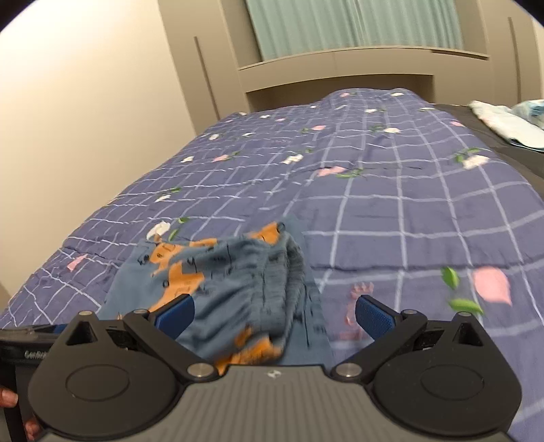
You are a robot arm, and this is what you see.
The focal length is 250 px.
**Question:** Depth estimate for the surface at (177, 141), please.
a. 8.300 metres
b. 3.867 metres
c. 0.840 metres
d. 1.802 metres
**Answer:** d

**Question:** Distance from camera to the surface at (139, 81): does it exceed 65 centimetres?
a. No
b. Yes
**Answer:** b

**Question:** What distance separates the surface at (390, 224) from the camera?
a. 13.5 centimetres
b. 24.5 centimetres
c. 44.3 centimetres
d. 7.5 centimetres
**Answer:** b

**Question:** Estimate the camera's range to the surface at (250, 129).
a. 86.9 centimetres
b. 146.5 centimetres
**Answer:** a

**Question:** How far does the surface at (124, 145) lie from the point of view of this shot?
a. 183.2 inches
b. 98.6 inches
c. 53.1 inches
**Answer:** c

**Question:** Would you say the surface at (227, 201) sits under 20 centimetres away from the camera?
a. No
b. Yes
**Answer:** a

